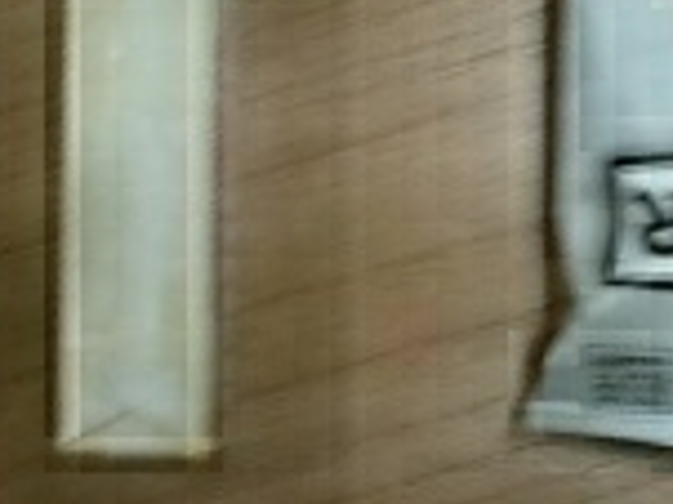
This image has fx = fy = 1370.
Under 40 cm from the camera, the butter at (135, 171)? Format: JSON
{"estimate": true}

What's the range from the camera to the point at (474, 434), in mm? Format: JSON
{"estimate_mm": 300}

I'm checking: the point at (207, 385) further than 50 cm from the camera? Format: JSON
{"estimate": false}

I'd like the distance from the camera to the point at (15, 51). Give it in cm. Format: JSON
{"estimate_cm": 31.7}

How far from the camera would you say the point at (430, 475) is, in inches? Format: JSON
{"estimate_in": 11.8}

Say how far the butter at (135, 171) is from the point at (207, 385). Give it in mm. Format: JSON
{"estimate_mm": 46}

